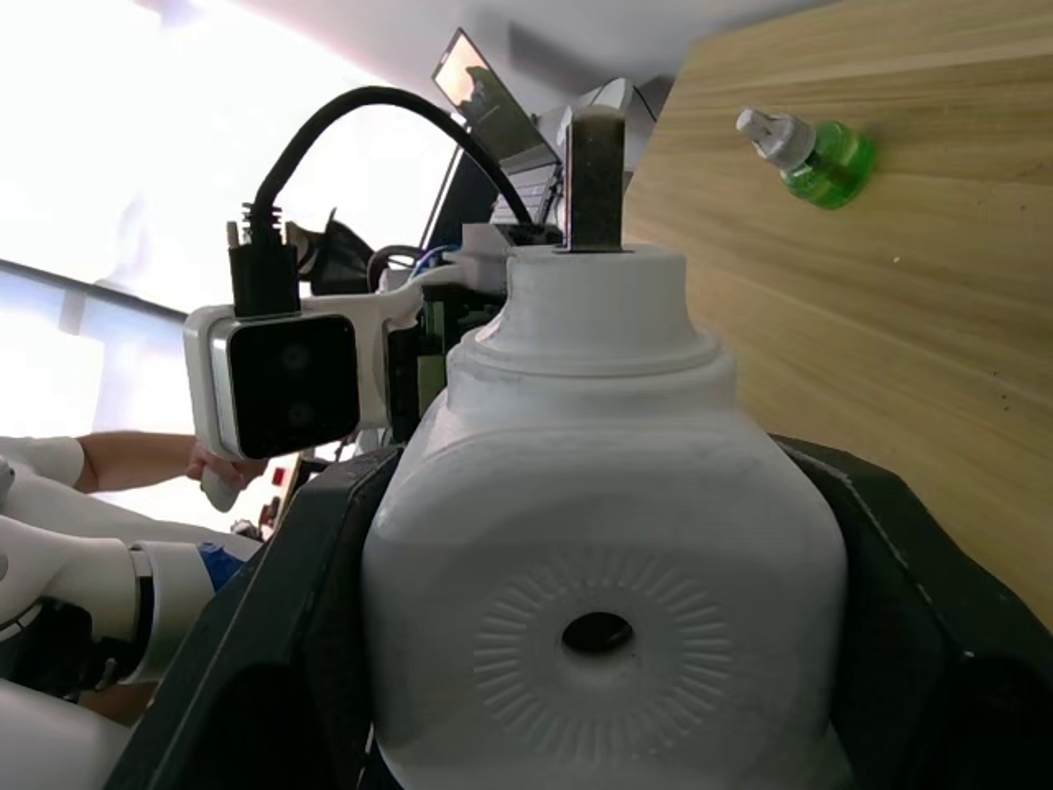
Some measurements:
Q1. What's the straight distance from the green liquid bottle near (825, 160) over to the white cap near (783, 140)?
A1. 27 millimeters

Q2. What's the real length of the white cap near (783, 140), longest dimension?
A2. 46 millimeters

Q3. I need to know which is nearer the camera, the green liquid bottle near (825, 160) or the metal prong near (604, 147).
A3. the metal prong

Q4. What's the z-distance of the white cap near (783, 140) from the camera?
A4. 365 millimeters

